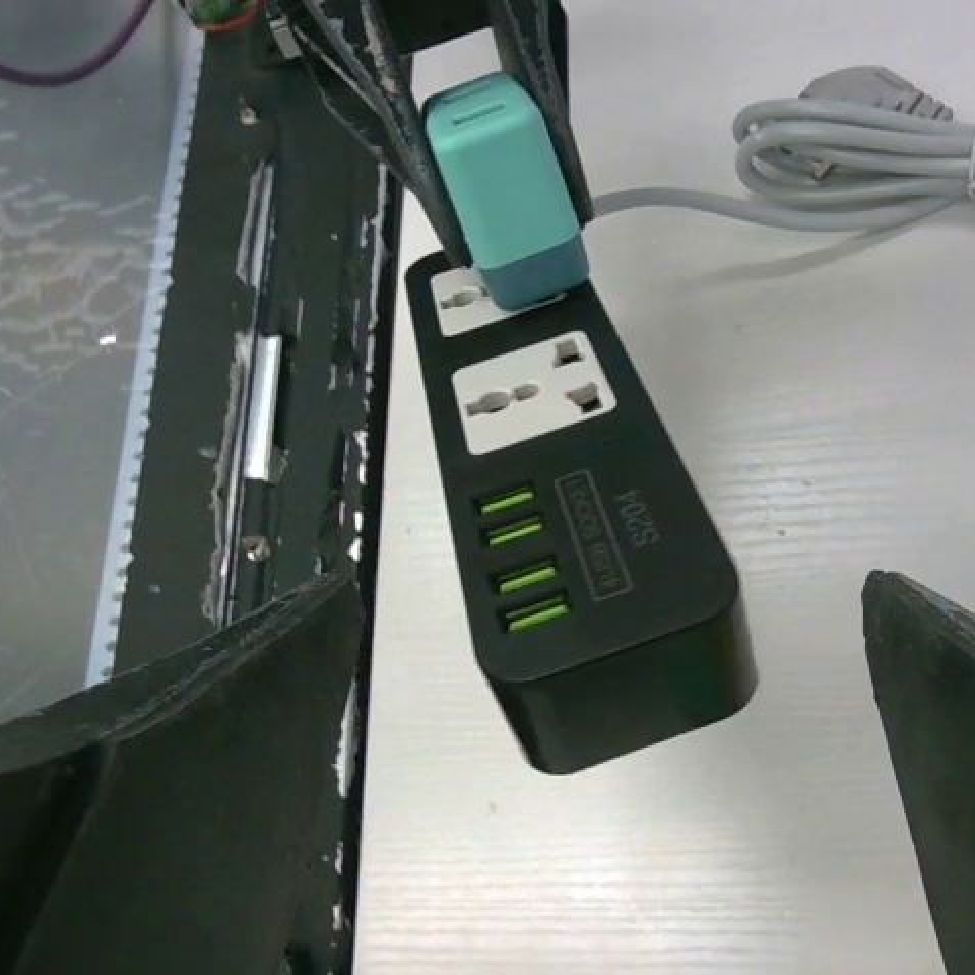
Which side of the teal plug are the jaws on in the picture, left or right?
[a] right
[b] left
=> [a]
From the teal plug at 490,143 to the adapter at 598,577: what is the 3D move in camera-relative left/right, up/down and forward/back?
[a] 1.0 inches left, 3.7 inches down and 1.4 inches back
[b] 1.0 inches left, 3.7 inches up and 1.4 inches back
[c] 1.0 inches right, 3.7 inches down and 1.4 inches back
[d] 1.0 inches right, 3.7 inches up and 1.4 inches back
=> [c]
